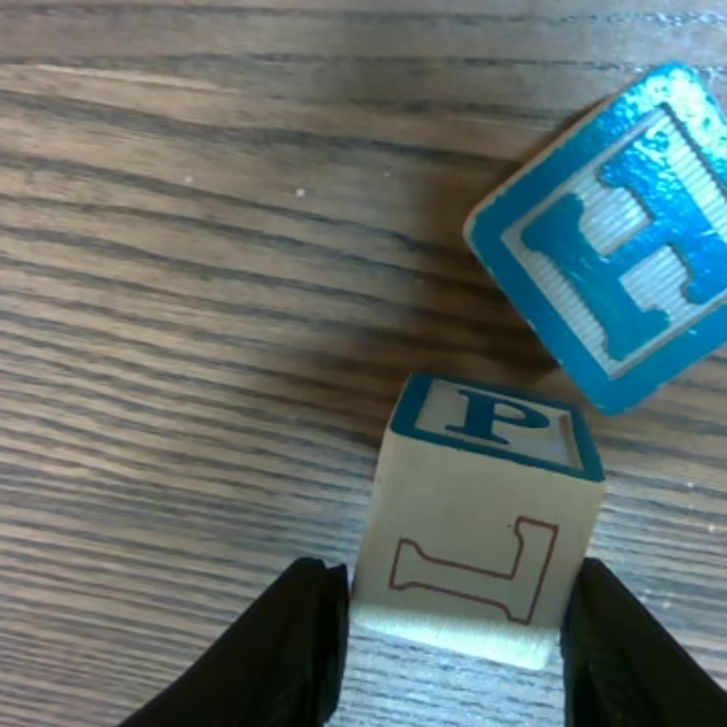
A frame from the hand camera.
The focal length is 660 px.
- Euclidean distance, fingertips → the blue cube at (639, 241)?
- 5.8cm.
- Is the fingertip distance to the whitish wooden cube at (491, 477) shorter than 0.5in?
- No.
